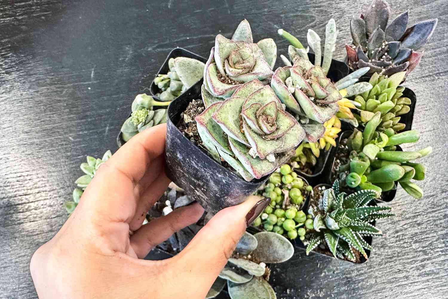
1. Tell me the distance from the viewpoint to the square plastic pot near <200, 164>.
0.183m.
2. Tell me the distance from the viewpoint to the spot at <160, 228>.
0.244m.
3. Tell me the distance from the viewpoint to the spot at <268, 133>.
0.152m.
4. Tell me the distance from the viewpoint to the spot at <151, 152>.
0.221m.
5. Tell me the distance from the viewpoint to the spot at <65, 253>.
0.179m.
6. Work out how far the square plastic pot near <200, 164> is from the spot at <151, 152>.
0.048m.
